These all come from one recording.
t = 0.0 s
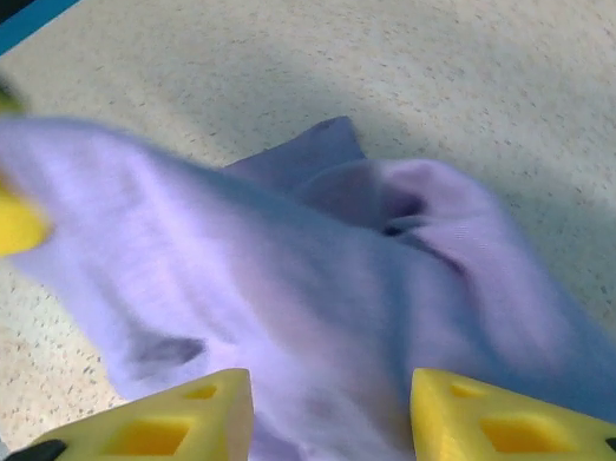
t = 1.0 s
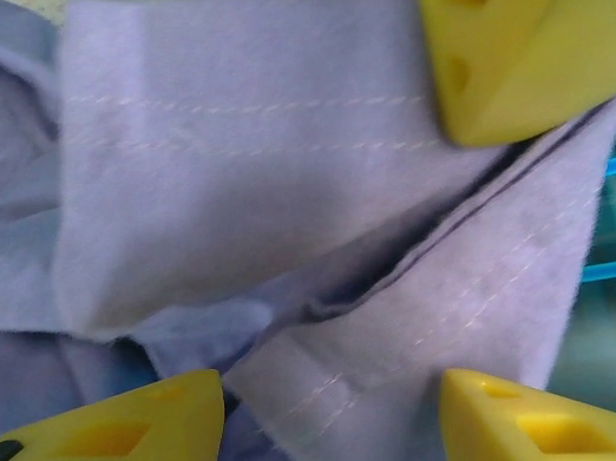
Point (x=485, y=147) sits 68 mm from the camera.
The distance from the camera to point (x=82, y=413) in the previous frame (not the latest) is 312 mm.
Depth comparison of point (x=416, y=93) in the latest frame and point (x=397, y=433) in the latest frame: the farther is point (x=397, y=433) in the latest frame.
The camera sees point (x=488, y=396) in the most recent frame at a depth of 76 mm.
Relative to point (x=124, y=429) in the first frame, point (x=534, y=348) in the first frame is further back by 30 mm.
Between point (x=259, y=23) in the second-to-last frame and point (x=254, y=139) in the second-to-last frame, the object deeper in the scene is point (x=259, y=23) in the second-to-last frame.
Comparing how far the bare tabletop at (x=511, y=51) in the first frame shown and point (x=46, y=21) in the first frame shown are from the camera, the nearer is the bare tabletop at (x=511, y=51) in the first frame shown.
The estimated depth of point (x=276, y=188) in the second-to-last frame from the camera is 354 mm.
